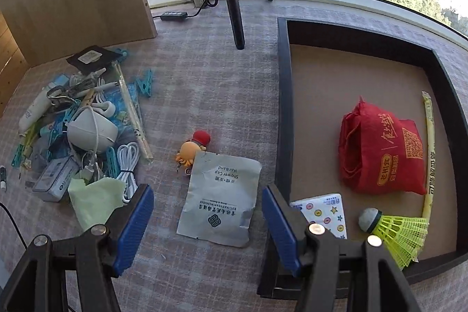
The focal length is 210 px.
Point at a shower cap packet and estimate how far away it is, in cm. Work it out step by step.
Pixel: (220, 198)
Opposite edges: (187, 192), (255, 205)
Size in the image = sqrt((255 - 187)**2 + (205 - 192)**2) = 69 px
True size ~ 7.4 cm
Distance = focal length * true size / size in the image = 210 * 7.4 / 69 = 22.5 cm
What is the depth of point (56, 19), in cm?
38.2
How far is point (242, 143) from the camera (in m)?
0.250
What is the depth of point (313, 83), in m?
0.266
